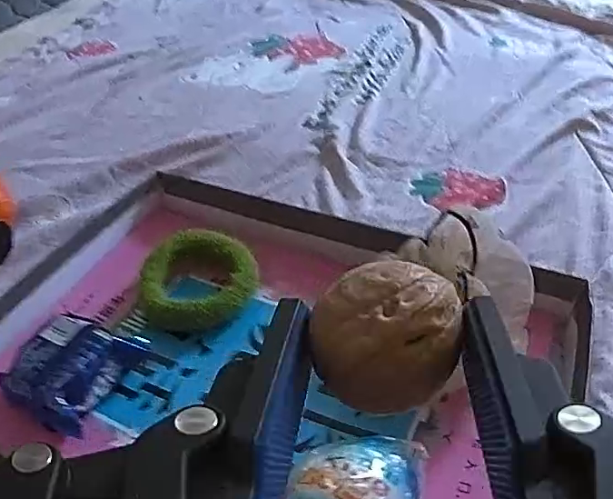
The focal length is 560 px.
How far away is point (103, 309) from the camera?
0.329m

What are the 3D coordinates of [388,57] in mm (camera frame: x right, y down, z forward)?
(88, -211, 587)

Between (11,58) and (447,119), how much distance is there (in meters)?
0.563

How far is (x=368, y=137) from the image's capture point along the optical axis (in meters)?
0.467

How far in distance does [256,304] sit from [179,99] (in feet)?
0.938

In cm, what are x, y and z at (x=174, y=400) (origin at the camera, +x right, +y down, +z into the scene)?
(-6.9, 7.8, 27.6)

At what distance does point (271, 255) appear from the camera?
36.1cm

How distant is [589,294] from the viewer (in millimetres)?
279

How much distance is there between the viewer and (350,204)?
0.407m

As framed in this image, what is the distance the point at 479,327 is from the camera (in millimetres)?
102

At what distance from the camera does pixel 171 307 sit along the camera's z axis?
1.000 ft

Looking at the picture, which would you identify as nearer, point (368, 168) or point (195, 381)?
point (195, 381)

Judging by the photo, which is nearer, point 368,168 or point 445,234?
point 445,234

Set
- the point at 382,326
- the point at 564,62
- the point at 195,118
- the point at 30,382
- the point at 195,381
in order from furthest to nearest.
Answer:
the point at 564,62, the point at 195,118, the point at 195,381, the point at 30,382, the point at 382,326

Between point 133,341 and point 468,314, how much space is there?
0.214m

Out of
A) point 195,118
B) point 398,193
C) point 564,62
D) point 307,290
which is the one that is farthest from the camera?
point 564,62

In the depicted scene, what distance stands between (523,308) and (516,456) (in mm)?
205

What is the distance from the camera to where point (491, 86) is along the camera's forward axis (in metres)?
0.532

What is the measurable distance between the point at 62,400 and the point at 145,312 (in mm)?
80

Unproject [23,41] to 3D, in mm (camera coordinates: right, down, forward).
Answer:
(-420, -278, 691)

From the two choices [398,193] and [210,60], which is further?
[210,60]

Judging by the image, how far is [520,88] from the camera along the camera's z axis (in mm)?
523

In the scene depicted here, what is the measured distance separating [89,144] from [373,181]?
10.14 inches
